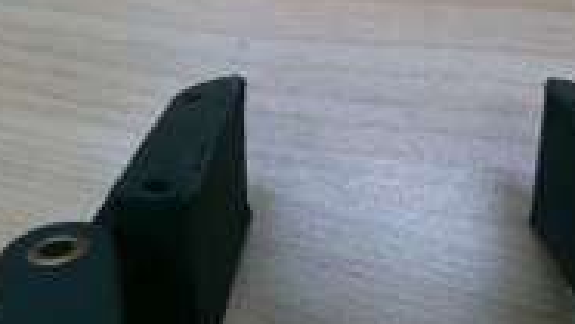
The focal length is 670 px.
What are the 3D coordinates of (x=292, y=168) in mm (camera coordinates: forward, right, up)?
(115, 1, -1)

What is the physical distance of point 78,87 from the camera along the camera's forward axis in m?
0.12

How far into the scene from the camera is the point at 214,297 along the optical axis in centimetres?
7.9

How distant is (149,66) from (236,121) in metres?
0.04

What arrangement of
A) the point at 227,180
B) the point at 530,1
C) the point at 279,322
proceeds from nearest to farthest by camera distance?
the point at 227,180 → the point at 279,322 → the point at 530,1

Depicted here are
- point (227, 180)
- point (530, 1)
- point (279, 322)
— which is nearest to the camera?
point (227, 180)

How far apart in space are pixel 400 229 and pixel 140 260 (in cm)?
5.0

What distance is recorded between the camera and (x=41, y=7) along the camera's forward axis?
0.433ft

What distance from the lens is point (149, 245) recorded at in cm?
7.0

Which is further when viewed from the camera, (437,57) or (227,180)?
(437,57)

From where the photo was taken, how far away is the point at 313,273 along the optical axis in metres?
0.11

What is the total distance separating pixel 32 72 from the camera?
0.412ft

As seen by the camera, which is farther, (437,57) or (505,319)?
(437,57)

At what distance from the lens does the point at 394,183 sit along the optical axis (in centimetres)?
11.2

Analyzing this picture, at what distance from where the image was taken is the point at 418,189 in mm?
111

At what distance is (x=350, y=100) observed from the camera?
11.9 centimetres

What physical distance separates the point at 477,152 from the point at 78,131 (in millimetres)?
69

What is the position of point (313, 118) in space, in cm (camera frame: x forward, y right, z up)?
(11.8, 0.5, 0.8)

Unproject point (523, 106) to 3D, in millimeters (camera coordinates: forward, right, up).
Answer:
(117, 42, 10)

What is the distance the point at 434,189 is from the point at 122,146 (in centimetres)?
5.4

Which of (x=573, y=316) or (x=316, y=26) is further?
(x=316, y=26)

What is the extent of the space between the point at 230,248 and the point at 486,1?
74 mm
